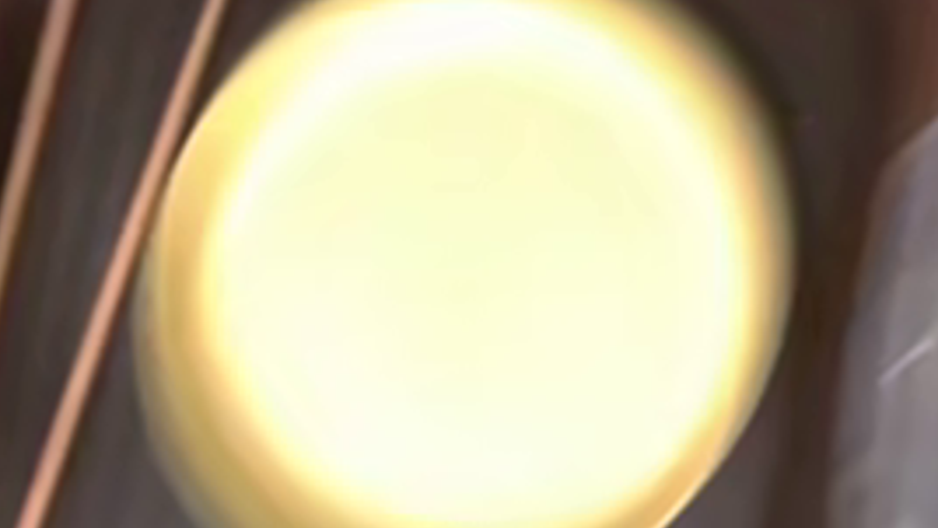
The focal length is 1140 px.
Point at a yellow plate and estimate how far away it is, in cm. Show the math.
Pixel: (467, 288)
Edge pixels: (243, 67), (681, 504)
Apparent span = √((681 − 243)² + (504 − 67)²) = 619 px
Real span ≈ 18.4 cm
Distance = focal length × real span / apparent span = 1140 × 18.4 / 619 = 33.9 cm
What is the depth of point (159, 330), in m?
0.358
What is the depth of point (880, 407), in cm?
28.5
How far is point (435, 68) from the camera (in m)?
0.345
